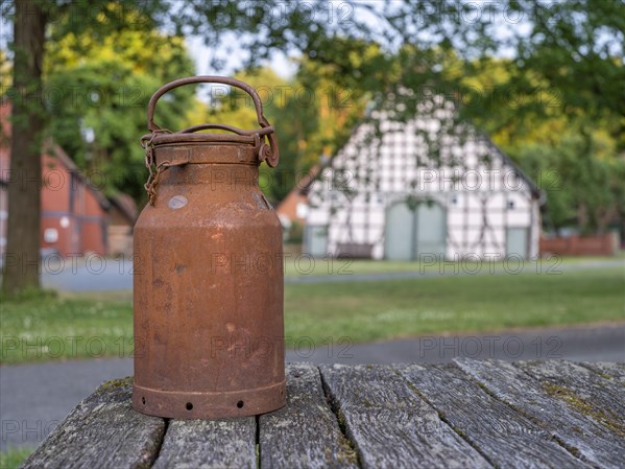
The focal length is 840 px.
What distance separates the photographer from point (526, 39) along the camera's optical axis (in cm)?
1233

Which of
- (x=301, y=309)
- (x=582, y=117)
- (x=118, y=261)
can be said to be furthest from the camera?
(x=118, y=261)

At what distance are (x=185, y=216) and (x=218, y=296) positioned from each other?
228mm

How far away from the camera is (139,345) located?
225cm

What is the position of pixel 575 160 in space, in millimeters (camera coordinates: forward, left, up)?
(42211, -13179, 3713)

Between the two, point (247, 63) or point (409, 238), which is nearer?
point (247, 63)

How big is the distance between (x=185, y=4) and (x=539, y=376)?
10226 millimetres

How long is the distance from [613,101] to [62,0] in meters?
8.41

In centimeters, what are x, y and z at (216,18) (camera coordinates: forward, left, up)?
(1177, 134, 302)

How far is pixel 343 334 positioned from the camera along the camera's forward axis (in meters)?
8.71

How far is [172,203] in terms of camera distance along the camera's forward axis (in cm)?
224

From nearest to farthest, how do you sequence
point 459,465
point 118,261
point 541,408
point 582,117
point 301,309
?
point 459,465 < point 541,408 < point 301,309 < point 582,117 < point 118,261

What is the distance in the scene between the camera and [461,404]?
2.18 m

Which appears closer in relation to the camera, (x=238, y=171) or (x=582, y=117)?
(x=238, y=171)

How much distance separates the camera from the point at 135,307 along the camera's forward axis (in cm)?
225

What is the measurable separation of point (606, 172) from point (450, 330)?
36904 mm

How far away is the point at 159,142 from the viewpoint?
2.28 m

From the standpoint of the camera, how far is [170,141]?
2.25 m

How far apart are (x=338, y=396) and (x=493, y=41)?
10361 mm

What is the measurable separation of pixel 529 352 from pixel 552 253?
35.8 m

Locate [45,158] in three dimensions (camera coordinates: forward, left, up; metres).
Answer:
(25.68, 8.14, 2.32)

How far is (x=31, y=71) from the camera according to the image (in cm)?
1191

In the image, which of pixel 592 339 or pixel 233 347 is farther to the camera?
pixel 592 339
